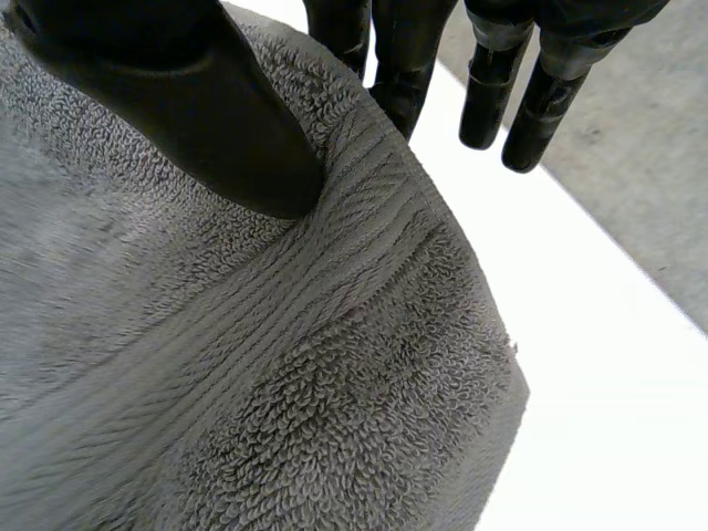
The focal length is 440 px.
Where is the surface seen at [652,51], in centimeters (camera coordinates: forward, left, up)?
(51.1, -35.7, 24.9)

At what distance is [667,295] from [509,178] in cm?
25.7

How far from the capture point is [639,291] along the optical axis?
51.8cm

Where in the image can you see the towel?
(278, 377)

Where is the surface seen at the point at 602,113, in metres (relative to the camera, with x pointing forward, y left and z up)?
(0.559, -0.326, 0.192)

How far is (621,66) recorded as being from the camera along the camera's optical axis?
0.534m

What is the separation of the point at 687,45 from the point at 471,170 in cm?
27.7

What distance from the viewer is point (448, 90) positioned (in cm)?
62.0

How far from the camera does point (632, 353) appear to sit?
440 millimetres

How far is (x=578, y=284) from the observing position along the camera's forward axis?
1.538 feet

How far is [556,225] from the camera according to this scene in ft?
1.717

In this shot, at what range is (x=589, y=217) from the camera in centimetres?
57.3

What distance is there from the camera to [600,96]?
1.826 ft

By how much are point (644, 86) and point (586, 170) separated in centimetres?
11.5

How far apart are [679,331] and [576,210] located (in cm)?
18.4
